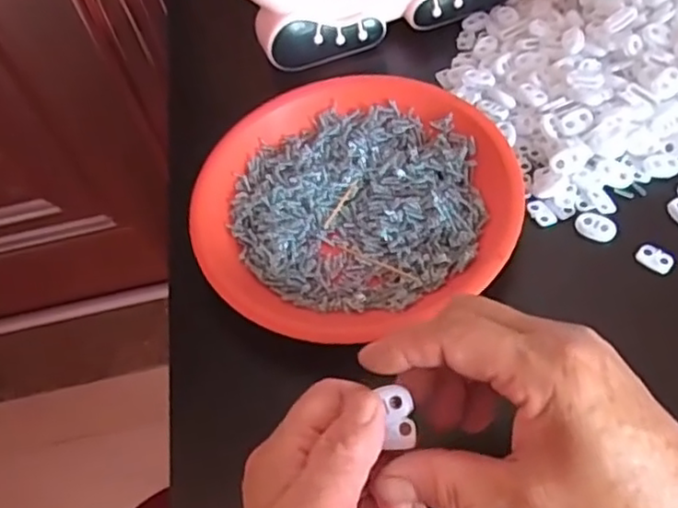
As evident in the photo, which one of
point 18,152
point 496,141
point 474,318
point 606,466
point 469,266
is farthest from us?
point 18,152

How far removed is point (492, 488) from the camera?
0.773ft

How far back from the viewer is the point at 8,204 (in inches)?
41.57

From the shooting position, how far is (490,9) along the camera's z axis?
1.656 feet

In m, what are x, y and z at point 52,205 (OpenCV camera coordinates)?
(-0.456, -0.077, 1.062)

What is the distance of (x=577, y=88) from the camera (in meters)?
0.429

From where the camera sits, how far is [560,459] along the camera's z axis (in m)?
0.224

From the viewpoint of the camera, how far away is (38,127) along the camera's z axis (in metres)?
0.930

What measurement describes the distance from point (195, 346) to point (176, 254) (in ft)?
0.198

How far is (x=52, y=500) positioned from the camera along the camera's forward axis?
1.366 meters

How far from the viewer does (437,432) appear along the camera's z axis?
0.293 metres

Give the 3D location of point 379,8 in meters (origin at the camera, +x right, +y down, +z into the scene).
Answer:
(0.030, -0.179, 0.486)

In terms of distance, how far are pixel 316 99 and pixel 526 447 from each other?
0.955ft

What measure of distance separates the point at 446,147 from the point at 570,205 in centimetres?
8.4

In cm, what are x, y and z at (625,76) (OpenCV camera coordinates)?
(18.4, -11.4, 43.0)

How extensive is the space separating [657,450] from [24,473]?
1.424 metres

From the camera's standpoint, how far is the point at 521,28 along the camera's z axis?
0.475 meters

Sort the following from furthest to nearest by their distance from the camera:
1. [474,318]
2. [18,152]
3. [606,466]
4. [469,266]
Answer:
[18,152]
[469,266]
[474,318]
[606,466]

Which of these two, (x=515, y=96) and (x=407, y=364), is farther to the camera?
(x=515, y=96)

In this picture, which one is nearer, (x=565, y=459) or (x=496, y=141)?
(x=565, y=459)

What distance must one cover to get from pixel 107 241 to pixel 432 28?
0.836m

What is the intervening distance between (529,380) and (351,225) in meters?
0.202
